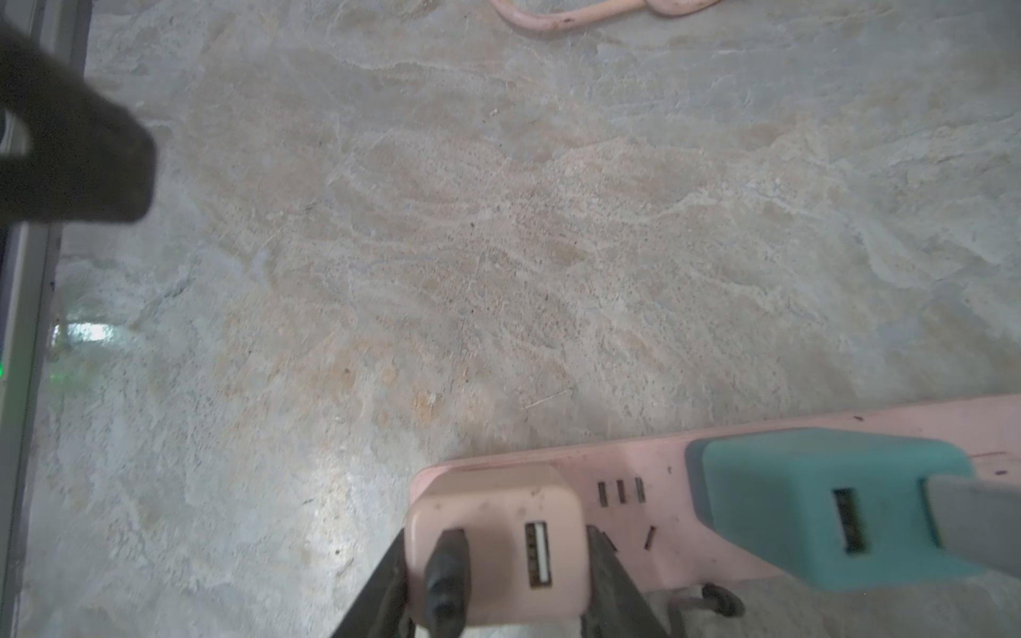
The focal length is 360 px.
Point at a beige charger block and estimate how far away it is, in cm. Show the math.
Position in the image: (516, 508)
Edge pixels: (405, 553), (586, 539)
Apparent size = √((586 - 405)² + (553 - 539)²) = 182 px
Real size ≈ 4.1 cm
Depth = focal length · real size / apparent size = 360 · 4.1 / 182 = 8.1 cm
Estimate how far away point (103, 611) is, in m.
0.147
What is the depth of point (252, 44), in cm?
23.7
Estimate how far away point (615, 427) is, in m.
0.156
